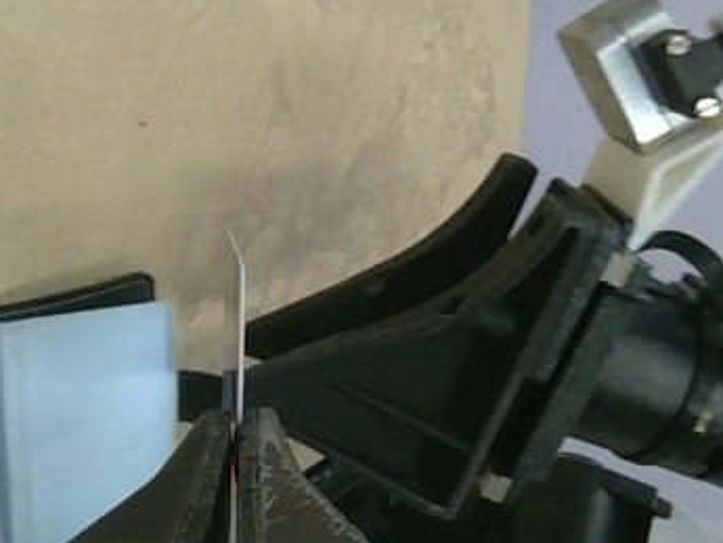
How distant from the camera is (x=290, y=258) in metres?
0.390

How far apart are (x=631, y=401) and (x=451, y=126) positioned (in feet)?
1.099

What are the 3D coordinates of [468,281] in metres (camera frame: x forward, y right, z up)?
(0.248, 0.031, -0.003)

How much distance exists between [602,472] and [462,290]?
9.71 inches

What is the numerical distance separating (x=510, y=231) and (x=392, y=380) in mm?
77

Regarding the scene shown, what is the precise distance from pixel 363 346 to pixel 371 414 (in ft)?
0.073

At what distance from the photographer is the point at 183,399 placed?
308mm

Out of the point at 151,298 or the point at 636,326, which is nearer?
the point at 636,326

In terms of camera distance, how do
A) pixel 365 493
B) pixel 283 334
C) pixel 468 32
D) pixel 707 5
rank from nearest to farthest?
pixel 283 334
pixel 365 493
pixel 468 32
pixel 707 5

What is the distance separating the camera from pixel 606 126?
0.256 metres

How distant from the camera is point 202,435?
0.403ft

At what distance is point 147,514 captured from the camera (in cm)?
9.0

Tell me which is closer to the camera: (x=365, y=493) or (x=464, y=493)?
(x=464, y=493)

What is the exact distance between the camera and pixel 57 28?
0.811 ft

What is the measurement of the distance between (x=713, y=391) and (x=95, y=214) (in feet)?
0.676

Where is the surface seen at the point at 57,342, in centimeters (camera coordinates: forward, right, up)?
(24.7, -9.5, -2.2)

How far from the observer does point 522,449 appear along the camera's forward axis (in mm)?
248

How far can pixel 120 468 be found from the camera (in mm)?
280

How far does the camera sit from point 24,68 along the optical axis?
0.238 m

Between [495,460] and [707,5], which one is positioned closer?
[495,460]

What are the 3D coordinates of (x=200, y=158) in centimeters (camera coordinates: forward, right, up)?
(32.0, -6.4, 4.5)

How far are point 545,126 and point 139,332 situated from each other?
0.528m

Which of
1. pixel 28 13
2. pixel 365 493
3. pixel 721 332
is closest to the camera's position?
pixel 28 13
